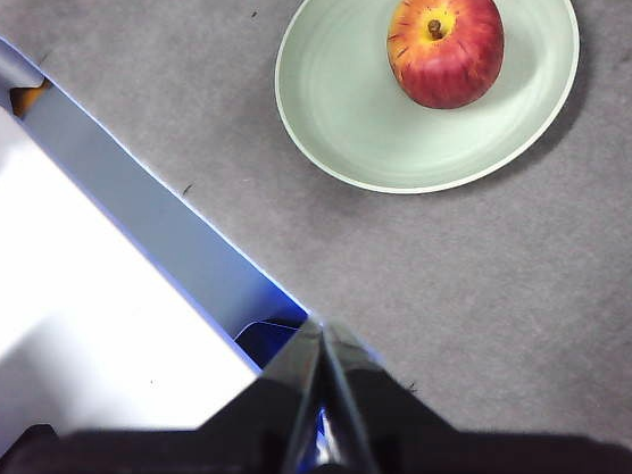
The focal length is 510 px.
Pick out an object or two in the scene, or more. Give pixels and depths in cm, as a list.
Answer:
- green plate (342, 98): 37.3 cm
- apple (445, 43): 28.8 cm

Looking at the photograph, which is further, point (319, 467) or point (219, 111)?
point (219, 111)

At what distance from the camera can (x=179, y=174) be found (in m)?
0.40

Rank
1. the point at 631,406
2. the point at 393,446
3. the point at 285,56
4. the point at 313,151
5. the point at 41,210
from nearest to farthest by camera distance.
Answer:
1. the point at 393,446
2. the point at 631,406
3. the point at 313,151
4. the point at 285,56
5. the point at 41,210

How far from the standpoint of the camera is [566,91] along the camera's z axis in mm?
306

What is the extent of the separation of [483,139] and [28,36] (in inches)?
17.08

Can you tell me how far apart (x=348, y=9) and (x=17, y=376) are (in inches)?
14.79

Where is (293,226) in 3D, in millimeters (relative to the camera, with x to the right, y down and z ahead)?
(-15, -7, 357)

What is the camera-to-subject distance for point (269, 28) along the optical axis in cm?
41.4

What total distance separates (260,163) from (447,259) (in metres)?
0.15

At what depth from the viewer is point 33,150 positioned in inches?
18.41

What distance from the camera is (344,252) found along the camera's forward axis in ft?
1.12

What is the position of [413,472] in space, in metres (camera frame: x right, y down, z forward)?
(0.010, 0.025, 0.055)

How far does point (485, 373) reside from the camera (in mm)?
294

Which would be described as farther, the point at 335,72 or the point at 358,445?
the point at 335,72

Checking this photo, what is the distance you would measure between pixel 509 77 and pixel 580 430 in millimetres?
219

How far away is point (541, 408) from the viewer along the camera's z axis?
0.921 feet

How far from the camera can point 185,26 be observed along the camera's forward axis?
440mm
